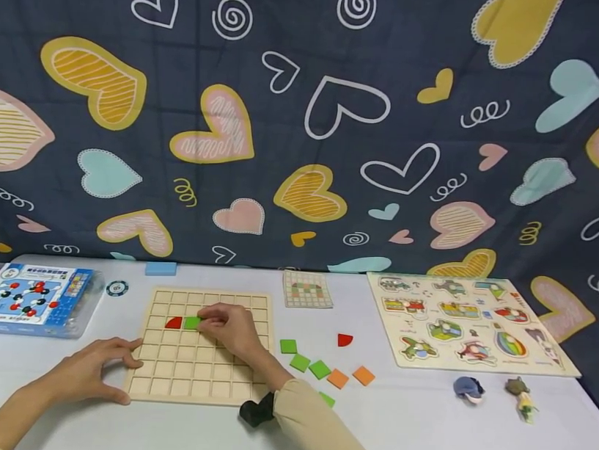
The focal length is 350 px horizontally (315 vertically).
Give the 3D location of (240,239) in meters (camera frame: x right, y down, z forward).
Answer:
(-0.110, 0.029, 0.637)

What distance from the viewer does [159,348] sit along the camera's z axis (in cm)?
50.8

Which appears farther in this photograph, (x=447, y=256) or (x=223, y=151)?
(x=447, y=256)

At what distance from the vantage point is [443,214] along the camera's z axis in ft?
2.094

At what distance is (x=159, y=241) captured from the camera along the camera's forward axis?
2.014 feet

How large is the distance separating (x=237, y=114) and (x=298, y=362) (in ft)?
1.389

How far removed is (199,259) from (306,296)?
0.222 metres

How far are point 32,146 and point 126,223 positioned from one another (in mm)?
194

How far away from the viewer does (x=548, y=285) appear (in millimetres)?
707

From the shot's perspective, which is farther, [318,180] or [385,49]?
[318,180]

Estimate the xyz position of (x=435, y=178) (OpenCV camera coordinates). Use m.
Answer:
(0.202, -0.077, 0.577)

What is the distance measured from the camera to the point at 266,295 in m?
0.638

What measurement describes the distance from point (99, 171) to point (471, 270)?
73.1 cm

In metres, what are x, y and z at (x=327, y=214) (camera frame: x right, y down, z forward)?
(0.045, -0.019, 0.613)

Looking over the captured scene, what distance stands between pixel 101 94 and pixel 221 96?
6.30 inches

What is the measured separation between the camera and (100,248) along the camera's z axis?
611 millimetres

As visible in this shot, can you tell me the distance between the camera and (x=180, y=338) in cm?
53.0

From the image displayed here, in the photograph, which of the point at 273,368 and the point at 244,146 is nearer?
the point at 273,368

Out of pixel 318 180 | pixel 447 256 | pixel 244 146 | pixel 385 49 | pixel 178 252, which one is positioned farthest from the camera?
pixel 447 256

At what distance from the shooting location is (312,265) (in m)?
0.708

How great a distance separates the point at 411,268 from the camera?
2.456 ft

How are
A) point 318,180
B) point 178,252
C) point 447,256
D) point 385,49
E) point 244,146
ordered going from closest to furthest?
point 385,49 < point 244,146 < point 318,180 < point 178,252 < point 447,256

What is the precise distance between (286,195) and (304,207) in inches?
1.73
